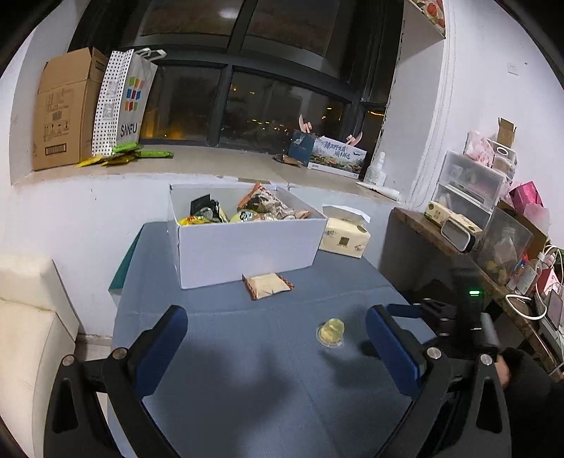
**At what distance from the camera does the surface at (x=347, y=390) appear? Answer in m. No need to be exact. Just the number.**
0.24

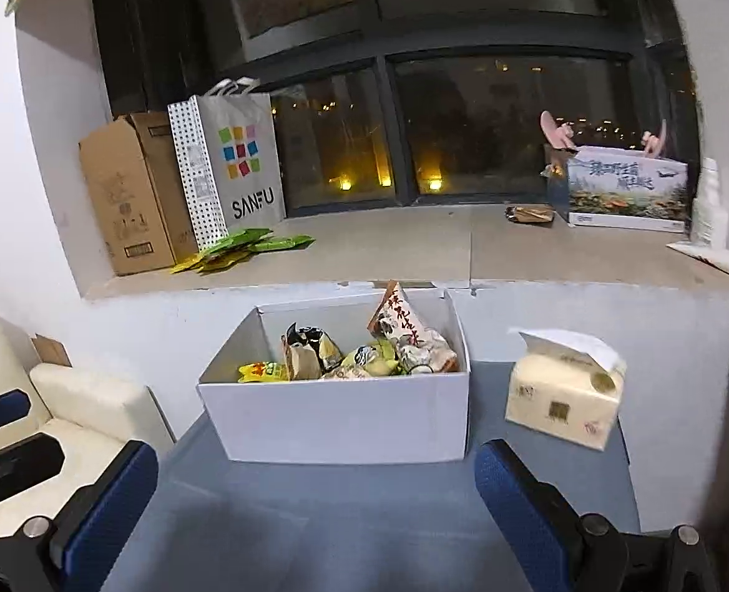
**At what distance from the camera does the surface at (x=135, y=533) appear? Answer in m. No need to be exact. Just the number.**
0.31

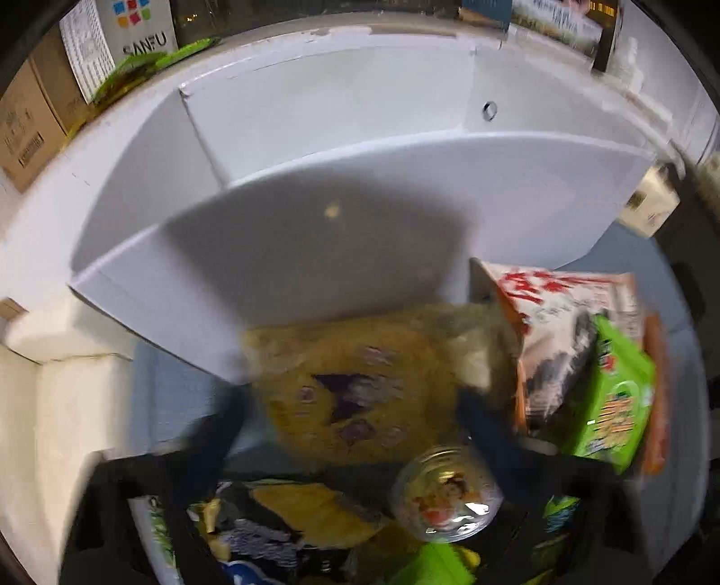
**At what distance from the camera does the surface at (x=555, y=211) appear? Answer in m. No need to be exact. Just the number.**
0.09

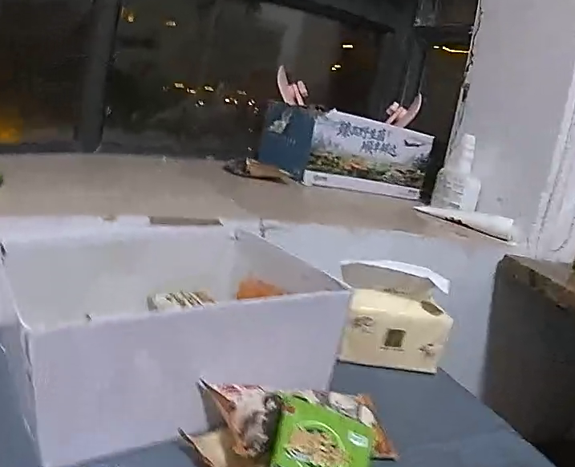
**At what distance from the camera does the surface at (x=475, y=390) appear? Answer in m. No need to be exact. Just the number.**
0.93

